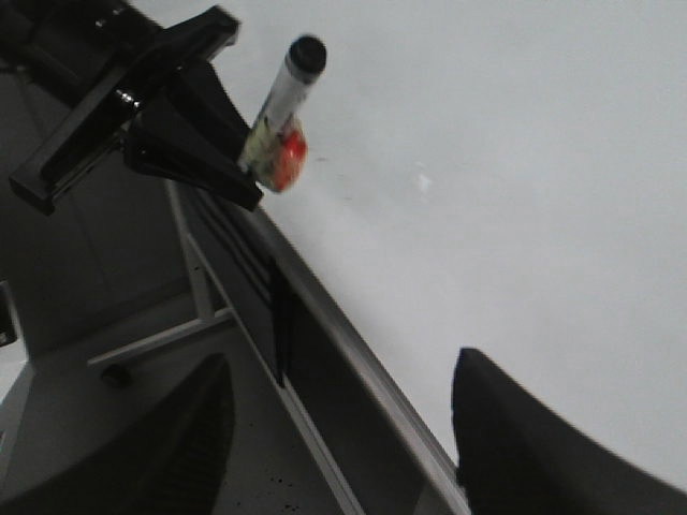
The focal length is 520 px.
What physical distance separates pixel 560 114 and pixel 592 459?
0.298 m

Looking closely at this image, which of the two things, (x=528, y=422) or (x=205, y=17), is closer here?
(x=528, y=422)

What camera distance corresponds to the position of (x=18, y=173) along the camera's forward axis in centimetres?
22.5

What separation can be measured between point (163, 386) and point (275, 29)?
2.868 ft

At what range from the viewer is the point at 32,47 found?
0.251 metres

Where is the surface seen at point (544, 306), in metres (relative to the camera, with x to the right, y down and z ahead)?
(0.118, 0.036, 0.316)

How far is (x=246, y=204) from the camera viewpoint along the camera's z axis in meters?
0.279

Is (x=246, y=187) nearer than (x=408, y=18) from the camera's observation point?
Yes

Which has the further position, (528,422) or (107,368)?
(107,368)

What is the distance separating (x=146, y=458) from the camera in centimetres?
7.2

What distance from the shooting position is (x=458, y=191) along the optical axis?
368mm

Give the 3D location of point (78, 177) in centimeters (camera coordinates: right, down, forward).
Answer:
(-12.4, -3.2, 24.4)

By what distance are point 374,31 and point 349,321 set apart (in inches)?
9.48

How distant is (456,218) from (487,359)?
0.267 m

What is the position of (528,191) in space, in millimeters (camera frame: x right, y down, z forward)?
(115, -35, 335)

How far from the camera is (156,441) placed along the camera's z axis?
7.7 centimetres

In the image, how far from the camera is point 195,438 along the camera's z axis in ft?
0.283

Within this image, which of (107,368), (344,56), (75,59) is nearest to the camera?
(75,59)

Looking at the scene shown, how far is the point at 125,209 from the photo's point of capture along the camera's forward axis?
102.0cm

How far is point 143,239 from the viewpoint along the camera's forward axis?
1.092m

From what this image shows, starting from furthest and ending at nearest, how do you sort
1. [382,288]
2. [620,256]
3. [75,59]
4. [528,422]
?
[382,288] → [620,256] → [75,59] → [528,422]

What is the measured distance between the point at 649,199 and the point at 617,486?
0.266 m

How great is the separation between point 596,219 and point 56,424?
1.151 m
